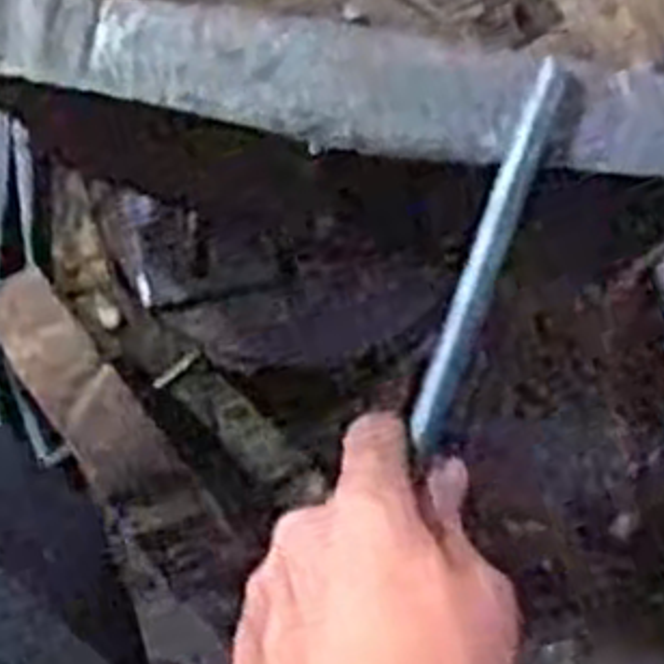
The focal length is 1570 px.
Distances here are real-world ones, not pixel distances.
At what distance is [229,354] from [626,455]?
0.891ft

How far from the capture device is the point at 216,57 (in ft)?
1.85

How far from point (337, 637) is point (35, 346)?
1.004ft

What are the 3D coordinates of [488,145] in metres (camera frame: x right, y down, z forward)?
(0.055, -0.066, 0.558)

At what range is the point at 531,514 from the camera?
88.2 centimetres

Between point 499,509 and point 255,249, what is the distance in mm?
251

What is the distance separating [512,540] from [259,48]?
404mm

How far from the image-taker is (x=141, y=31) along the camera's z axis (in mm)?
563

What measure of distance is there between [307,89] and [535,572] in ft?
1.33

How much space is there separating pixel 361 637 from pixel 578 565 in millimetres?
440

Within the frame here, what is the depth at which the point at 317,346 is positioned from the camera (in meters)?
0.71

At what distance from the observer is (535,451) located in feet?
2.90

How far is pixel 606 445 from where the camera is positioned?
0.88 metres

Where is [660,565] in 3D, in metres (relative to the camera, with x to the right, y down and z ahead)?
(0.178, 0.127, 0.881)

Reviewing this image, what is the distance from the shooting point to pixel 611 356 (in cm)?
88.7

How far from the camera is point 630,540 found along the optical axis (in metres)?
0.88

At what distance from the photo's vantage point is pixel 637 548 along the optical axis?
881 mm

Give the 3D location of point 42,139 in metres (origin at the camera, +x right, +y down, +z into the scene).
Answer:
(-0.137, -0.091, 0.731)
